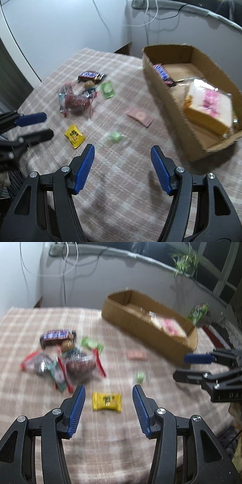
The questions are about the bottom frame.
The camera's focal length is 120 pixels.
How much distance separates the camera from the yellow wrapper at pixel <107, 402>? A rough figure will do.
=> around 18 centimeters
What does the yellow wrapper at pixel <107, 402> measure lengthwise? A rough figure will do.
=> around 5 centimeters
